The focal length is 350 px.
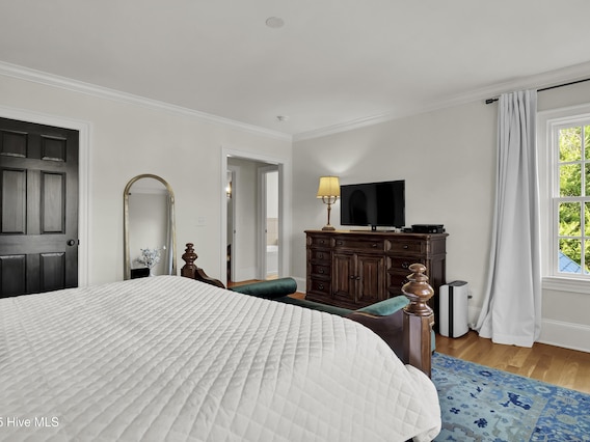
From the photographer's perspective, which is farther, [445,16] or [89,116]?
[89,116]

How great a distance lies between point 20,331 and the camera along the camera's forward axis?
140 centimetres

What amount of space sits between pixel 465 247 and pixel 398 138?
5.18 feet

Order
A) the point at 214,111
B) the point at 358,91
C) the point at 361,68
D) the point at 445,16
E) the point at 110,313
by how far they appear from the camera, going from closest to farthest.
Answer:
the point at 110,313, the point at 445,16, the point at 361,68, the point at 358,91, the point at 214,111

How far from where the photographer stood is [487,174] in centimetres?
369

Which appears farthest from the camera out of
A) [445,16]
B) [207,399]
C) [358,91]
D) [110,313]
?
[358,91]

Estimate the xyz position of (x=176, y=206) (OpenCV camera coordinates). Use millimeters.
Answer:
(-1469, -173, 4338)

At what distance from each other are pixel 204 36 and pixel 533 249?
3.47 m

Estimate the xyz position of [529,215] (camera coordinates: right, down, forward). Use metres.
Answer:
(2.24, -0.05, 3.33)

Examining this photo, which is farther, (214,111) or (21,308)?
(214,111)

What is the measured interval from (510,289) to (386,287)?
121cm

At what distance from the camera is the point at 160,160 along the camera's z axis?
4199 mm

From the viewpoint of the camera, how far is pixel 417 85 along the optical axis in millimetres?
3586

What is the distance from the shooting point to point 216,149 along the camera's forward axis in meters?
4.76

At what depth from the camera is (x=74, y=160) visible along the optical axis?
3546mm

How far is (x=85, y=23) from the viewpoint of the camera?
2479 mm

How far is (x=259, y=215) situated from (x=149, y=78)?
372cm

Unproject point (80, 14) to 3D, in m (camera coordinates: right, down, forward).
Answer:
(-1.44, -1.39, 2.37)

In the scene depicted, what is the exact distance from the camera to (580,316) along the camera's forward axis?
3.18 metres

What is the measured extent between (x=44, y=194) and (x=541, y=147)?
4818 millimetres

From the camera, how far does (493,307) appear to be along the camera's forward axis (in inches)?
136

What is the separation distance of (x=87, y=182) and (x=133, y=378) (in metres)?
3.21

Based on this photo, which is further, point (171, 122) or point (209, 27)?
point (171, 122)
